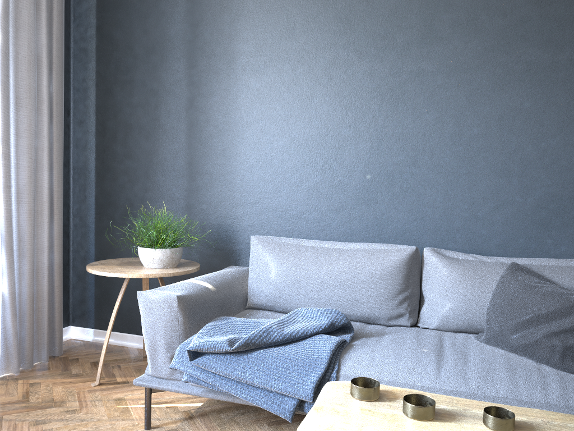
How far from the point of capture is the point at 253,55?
286 centimetres

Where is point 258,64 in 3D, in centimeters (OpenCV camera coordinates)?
(-17, -91, 285)

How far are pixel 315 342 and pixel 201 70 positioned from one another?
71.0 inches

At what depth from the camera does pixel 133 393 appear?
8.18 feet

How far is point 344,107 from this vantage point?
8.90 ft

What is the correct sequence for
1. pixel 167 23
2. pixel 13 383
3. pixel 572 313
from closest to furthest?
pixel 572 313, pixel 13 383, pixel 167 23

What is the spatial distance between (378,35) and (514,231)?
1238 mm

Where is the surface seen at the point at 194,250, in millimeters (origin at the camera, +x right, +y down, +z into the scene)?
(-564, 162, 3040)

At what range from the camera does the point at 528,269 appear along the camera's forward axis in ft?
7.03

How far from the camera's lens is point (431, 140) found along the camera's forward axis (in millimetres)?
2583

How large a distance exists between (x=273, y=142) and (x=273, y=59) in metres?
0.47

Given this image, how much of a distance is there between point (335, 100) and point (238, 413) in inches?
66.2

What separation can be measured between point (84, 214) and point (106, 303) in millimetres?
603

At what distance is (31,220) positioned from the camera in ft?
8.92

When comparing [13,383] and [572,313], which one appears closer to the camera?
[572,313]

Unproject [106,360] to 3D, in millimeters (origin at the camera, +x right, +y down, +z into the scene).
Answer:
(-1073, 810, 2950)

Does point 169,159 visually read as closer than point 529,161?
No

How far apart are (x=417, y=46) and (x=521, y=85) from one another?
1.79 feet

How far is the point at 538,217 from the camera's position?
2449mm

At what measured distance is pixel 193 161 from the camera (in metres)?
3.01

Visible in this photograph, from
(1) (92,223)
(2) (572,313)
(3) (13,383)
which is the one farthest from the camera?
(1) (92,223)

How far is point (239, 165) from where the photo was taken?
9.57 feet

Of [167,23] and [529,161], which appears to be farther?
[167,23]
